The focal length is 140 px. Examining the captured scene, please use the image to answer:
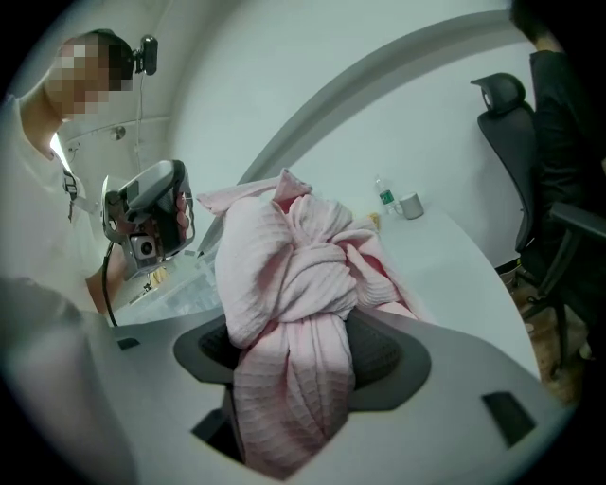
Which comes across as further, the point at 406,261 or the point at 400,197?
the point at 400,197

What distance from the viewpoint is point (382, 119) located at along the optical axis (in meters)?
0.557

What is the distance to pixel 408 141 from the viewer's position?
0.545 metres

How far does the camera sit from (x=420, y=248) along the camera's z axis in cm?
34.3

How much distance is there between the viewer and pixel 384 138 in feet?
1.969

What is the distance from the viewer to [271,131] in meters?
0.735

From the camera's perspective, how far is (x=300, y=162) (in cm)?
90.0

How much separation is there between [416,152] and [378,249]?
85.8cm

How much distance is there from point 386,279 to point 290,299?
5.9cm

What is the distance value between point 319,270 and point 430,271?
35.4 cm

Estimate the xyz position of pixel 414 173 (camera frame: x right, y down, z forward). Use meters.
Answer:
(0.611, -0.348, 0.605)

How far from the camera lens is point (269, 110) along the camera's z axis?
672 mm

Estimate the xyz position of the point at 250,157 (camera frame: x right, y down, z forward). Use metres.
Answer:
(-0.342, -0.568, 0.895)

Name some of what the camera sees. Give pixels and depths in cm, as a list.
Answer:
- pink ribbed knit garment (285, 275): 6.9 cm

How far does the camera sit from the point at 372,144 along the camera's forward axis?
2.120 feet

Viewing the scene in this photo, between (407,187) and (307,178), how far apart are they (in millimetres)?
624

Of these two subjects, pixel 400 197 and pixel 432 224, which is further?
pixel 400 197

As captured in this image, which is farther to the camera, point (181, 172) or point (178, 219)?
point (178, 219)
